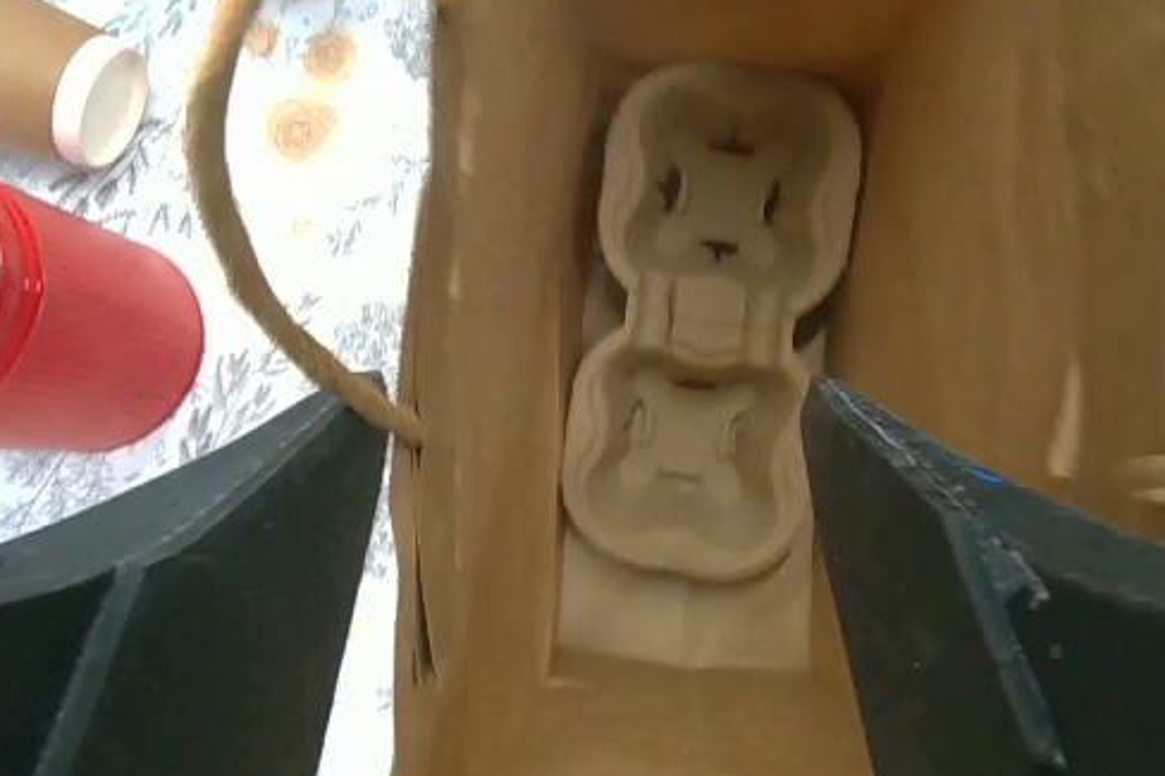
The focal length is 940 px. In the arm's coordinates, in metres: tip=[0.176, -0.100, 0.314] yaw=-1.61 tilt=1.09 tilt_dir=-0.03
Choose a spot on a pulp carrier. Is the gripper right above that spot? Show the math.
Pulp carrier: at (693, 325)
Where the gripper would land: (601, 456)
Offset right in the picture: about 0.039 m
Offset up in the picture: about 0.056 m
Picture right, in the arm's axes = (cos(yaw), sin(yaw)) = (cos(-1.61), sin(-1.61)) = (-0.039, -0.999)
Picture up, in the arm's axes = (-sin(yaw), cos(yaw)) = (0.999, -0.039)
Move = offset right * picture right + offset up * picture up = 0.039 * (-0.039, -0.999) + 0.056 * (0.999, -0.039) = (0.054, -0.041) m
Goal = tip + move = (0.176, -0.100) + (0.054, -0.041) = (0.230, -0.141) m
Length of the move = sqrt(0.054^2 + (-0.041)^2) = 0.068 m
Lined up (within 0.02 m)? 0.068 >= 0.02, so no
